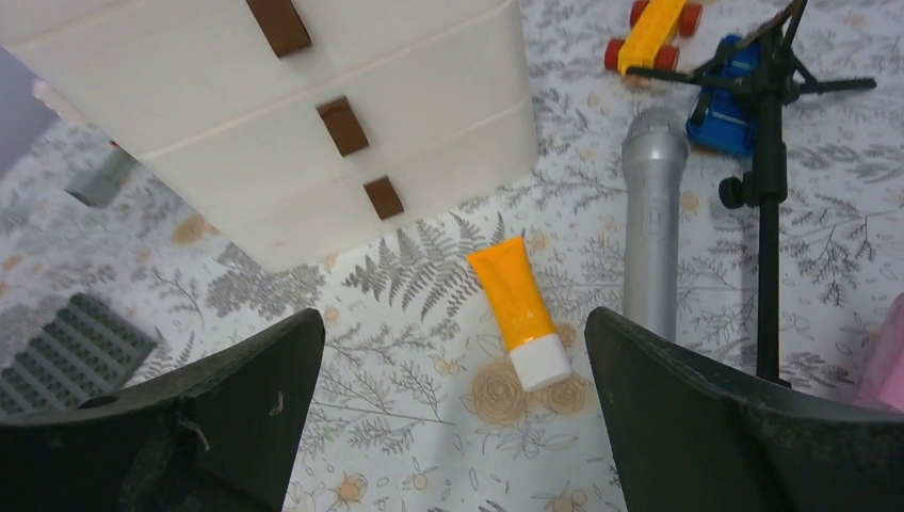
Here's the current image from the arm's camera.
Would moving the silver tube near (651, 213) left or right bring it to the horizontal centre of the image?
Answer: left
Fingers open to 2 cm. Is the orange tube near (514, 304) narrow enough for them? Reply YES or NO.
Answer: NO
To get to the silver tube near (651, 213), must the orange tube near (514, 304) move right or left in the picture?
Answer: right
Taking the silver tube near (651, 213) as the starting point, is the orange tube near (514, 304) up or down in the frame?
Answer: down
